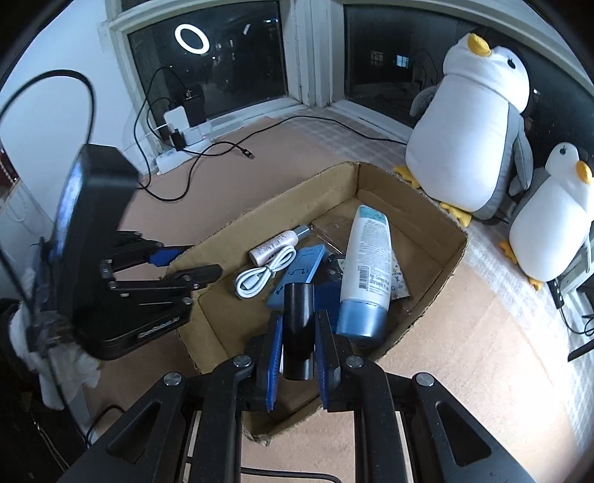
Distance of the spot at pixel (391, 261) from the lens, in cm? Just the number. 21.1
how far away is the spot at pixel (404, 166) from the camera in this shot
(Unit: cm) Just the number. 34.0
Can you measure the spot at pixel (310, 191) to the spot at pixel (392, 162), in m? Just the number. 0.216
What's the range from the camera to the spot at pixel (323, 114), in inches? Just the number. 19.4
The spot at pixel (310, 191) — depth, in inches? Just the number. 9.8
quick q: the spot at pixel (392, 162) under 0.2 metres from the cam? No
